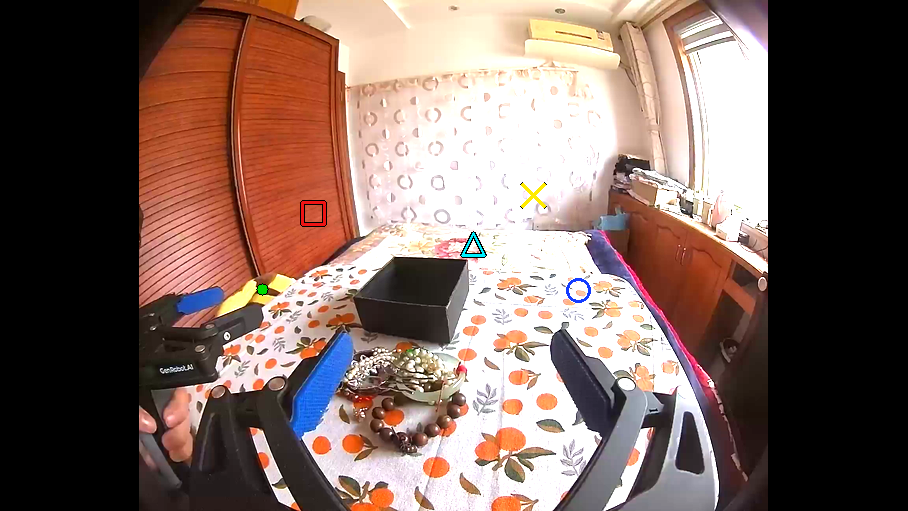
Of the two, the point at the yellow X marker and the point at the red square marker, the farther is the point at the yellow X marker.
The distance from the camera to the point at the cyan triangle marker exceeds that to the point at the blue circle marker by 0.95 meters.
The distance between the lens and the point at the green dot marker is 0.53 meters.
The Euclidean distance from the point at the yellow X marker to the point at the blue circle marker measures 1.87 meters.
